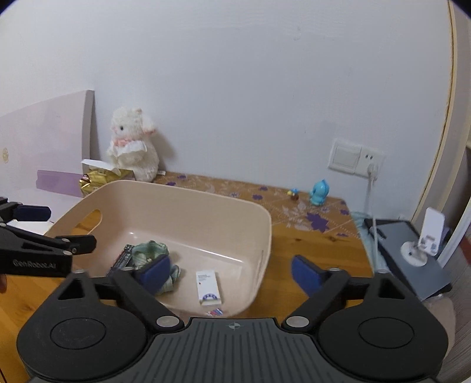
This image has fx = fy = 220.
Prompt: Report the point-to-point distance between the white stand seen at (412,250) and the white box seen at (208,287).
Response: About 0.572 m.

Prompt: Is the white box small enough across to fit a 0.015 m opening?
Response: No.

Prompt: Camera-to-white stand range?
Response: It's 0.467 m away.

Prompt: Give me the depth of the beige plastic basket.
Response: I'd say 0.364 m.

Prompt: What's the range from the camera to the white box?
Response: 0.316 m from the camera.

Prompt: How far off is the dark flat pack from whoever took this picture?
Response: It's roughly 0.332 m from the lens.

